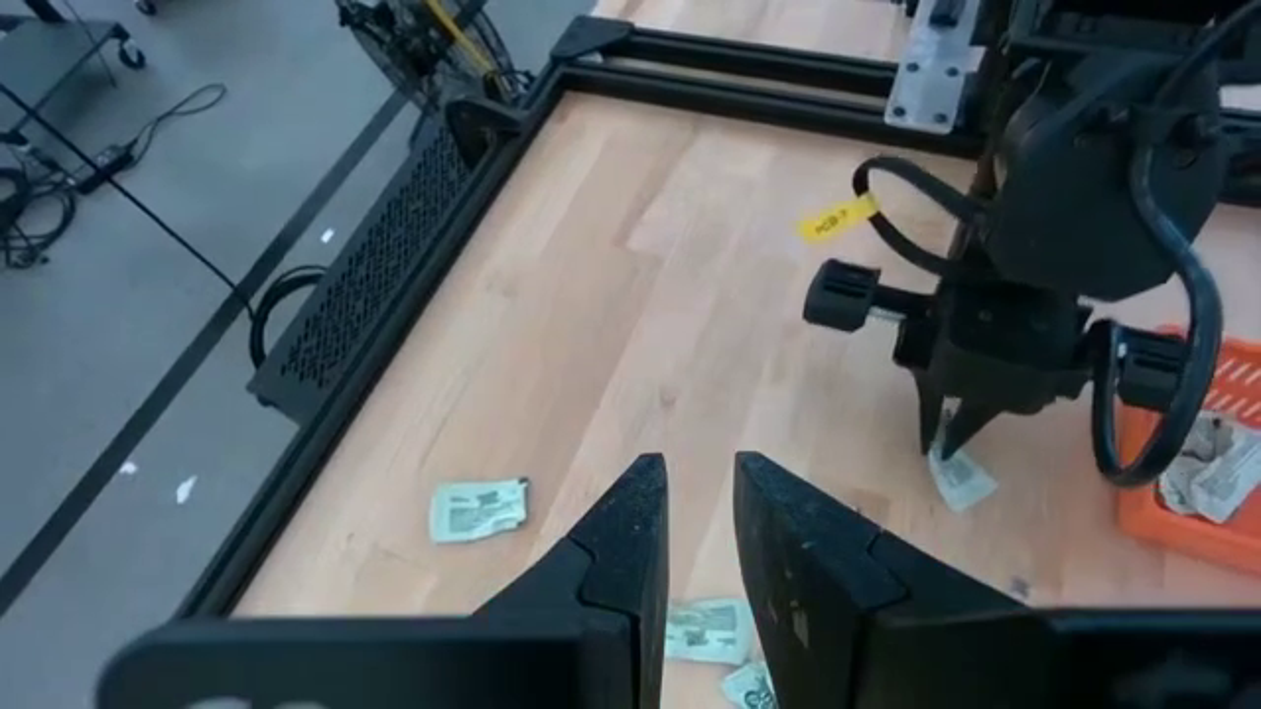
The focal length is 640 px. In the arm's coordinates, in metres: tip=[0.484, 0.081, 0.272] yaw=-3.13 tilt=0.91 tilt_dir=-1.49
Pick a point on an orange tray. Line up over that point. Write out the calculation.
Orange tray: pixel (1218, 542)
Going straight down, the gripper lands at: (704, 665)
Error right in the picture ≈ 0.251 m
Error up in the picture ≈ 0.046 m
Picture right, in the arm's axes = (cos(yaw), sin(yaw)) = (cos(-3.13), sin(-3.13)) = (-1.000, -0.012)
Picture up, in the arm's axes = (-sin(yaw), cos(yaw)) = (0.012, -1.000)
Move = error right * picture right + error up * picture up = 0.251 * (-1.000, -0.012) + 0.046 * (0.012, -1.000) = (-0.250, -0.049) m
Goal = tip + move = (0.484, 0.081) + (-0.250, -0.049) = (0.234, 0.032) m
Length of the move = sqrt((-0.250)^2 + (-0.049)^2) = 0.255 m
Already lined up (within 0.02 m)? 0.255 >= 0.02, so no
